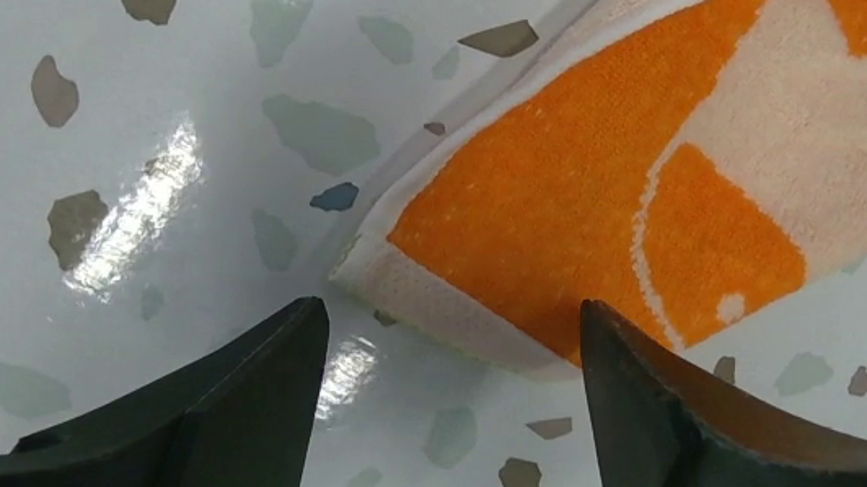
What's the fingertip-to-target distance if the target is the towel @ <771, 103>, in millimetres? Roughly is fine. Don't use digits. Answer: Ninety-seven millimetres.
